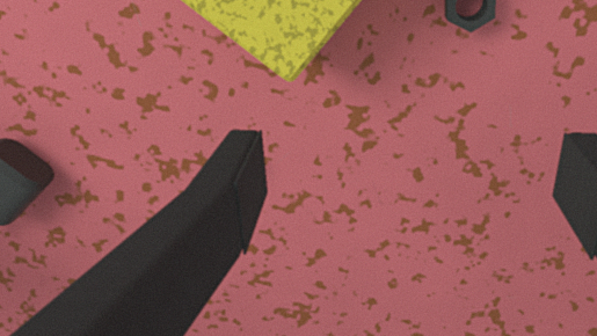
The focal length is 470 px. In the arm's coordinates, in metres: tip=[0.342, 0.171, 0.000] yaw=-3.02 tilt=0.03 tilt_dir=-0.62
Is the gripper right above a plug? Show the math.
Plug: pixel (13, 180)
Going straight down, the gripper lands at: (398, 51)
Offset right in the image: about -0.177 m
Offset up in the image: about -0.058 m
Image right, in the arm's axes = (cos(yaw), sin(yaw)) = (cos(-3.02), sin(-3.02)) = (-0.993, -0.121)
Image up, in the arm's axes = (-sin(yaw), cos(yaw)) = (0.121, -0.993)
Move = offset right * image right + offset up * image up = -0.177 * (-0.993, -0.121) + (-0.058) * (0.121, -0.993) = (0.169, 0.079) m
New position = tip + move = (0.342, 0.171) + (0.169, 0.079) = (0.511, 0.250) m
Distance to move = sqrt(0.169^2 + 0.079^2) = 0.187 m
Lined up (within 0.02 m)? 0.187 >= 0.02, so no
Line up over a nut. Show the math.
Nut: pixel (480, 14)
Going straight down, the gripper lands at: (398, 51)
Offset right in the image: about 0.033 m
Offset up in the image: about 0.018 m
Image right, in the arm's axes = (cos(yaw), sin(yaw)) = (cos(-3.02), sin(-3.02)) = (-0.993, -0.121)
Image up, in the arm's axes = (-sin(yaw), cos(yaw)) = (0.121, -0.993)
Move = offset right * image right + offset up * image up = 0.033 * (-0.993, -0.121) + 0.018 * (0.121, -0.993) = (-0.031, -0.022) m
New position = tip + move = (0.342, 0.171) + (-0.031, -0.022) = (0.311, 0.149) m
Distance to move = sqrt((-0.031)^2 + (-0.022)^2) = 0.038 m
Lined up before moving (within 0.02 m)? 0.038 >= 0.02, so no
